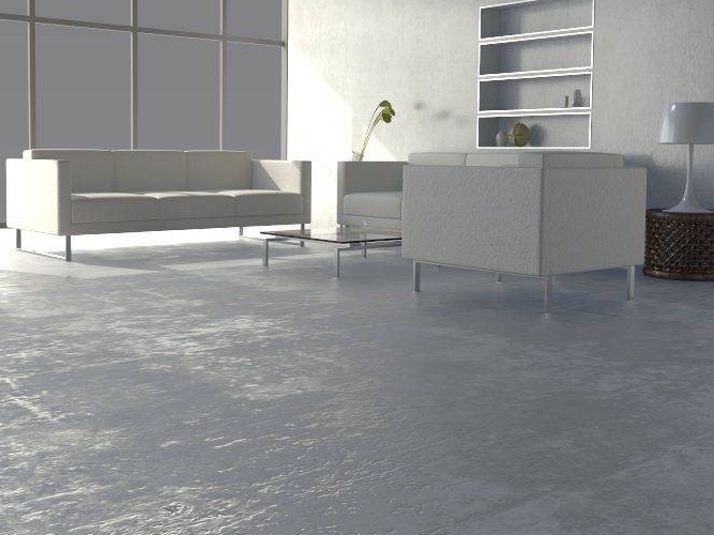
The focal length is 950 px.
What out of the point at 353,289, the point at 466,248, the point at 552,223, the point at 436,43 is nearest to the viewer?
the point at 552,223

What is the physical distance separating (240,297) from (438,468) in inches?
91.9

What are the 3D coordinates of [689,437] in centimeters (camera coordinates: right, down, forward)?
(76, 39, 225)

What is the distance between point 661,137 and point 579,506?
370 centimetres

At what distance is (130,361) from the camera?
291cm

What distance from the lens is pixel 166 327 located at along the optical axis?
347 cm

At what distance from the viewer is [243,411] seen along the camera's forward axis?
2.38 meters

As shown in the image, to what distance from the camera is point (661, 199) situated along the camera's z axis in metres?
5.68

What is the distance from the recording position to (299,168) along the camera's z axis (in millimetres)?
6573

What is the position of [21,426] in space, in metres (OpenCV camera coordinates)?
(-0.78, 0.37, 2.21)

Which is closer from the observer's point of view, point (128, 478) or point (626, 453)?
point (128, 478)

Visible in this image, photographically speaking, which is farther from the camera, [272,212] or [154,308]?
[272,212]

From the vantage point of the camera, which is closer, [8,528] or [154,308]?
[8,528]

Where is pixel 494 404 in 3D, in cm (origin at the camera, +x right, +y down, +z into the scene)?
(35, 35, 249)

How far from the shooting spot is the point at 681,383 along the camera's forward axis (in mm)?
2767

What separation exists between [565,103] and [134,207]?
9.39ft

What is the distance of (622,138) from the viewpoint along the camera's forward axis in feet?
19.1

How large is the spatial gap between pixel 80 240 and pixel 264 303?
10.4ft

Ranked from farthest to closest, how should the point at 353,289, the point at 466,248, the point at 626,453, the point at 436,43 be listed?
the point at 436,43 > the point at 353,289 > the point at 466,248 > the point at 626,453

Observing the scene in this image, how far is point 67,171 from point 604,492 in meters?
4.26

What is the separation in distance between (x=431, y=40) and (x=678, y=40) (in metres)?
1.97

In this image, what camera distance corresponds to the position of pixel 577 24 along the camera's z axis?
6.26m

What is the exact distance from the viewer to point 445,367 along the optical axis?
2.91m
